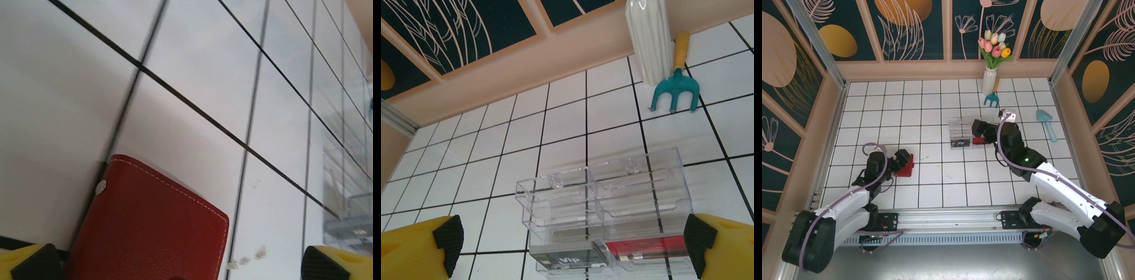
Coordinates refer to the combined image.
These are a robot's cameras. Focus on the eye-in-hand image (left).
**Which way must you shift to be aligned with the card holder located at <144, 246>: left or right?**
left

